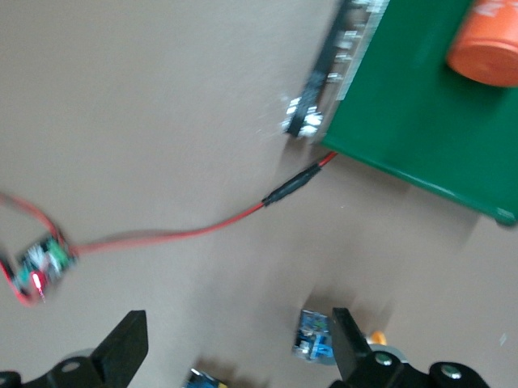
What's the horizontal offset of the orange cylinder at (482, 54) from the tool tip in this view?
right by 5.5 inches
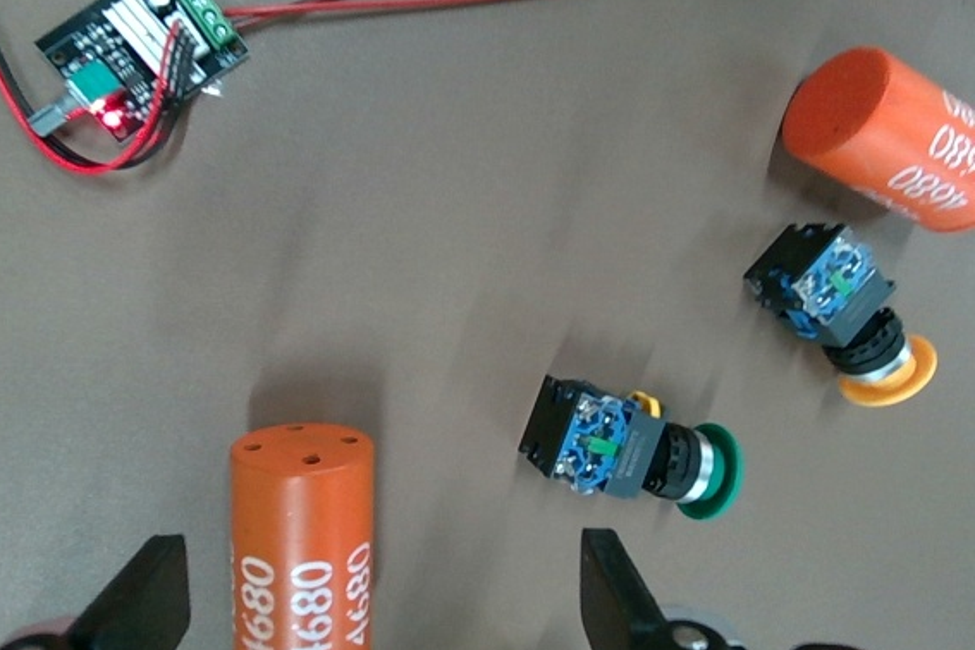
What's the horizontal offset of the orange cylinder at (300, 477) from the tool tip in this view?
left by 1.1 inches
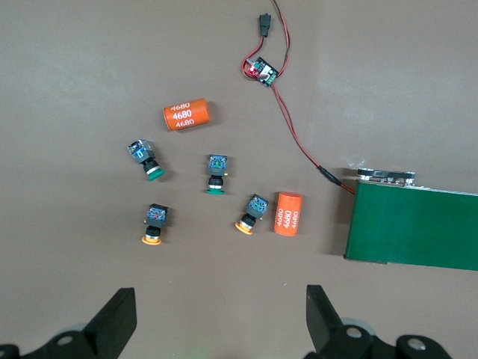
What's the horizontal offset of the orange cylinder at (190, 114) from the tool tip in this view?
left by 3.4 inches
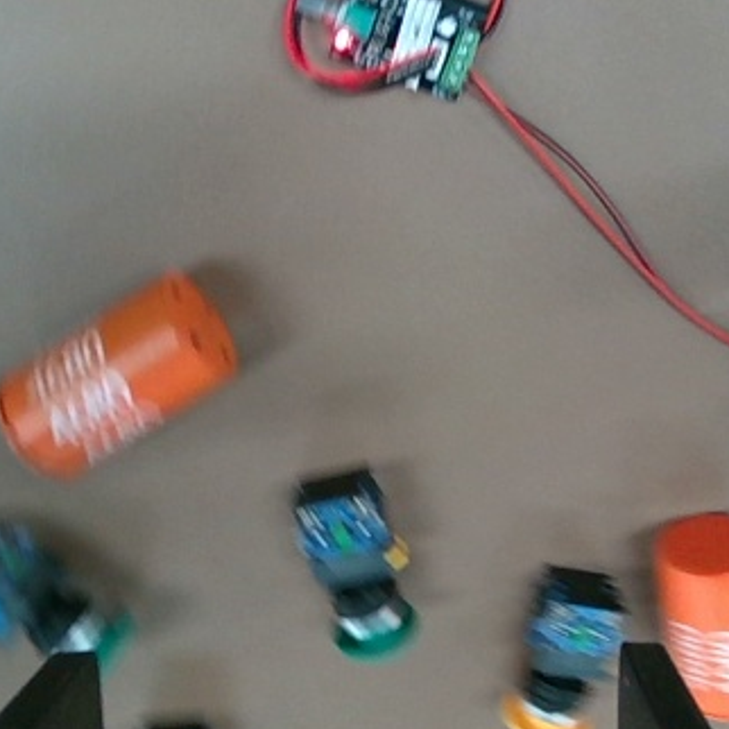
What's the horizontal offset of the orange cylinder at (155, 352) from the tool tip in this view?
left by 3.4 inches
